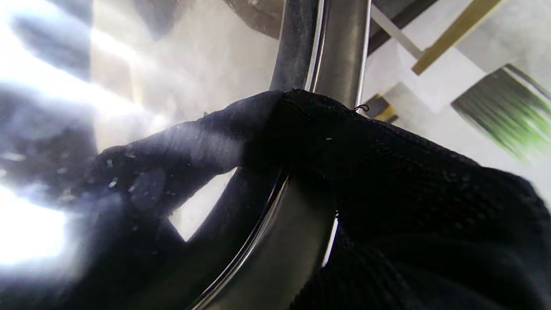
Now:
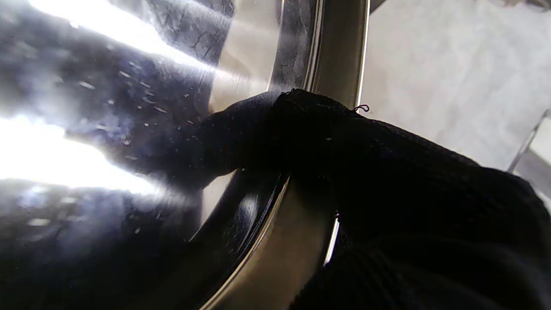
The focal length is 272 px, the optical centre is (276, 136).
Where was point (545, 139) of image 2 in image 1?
out of view
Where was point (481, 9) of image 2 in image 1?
out of view
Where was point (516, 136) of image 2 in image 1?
out of view
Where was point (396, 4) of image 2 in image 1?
out of view
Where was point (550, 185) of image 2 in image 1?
out of view
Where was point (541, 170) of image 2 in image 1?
out of view
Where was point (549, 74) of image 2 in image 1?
out of view
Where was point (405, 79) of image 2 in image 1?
out of view
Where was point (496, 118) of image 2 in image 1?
out of view
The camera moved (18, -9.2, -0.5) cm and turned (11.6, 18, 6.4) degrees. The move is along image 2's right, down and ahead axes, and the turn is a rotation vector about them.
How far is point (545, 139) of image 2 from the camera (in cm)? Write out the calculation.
In image 1: out of view, so can't triangulate
Depth ≈ 48.7 cm
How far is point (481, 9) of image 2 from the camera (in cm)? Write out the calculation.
In image 1: out of view, so can't triangulate
Depth ≈ 56.9 cm
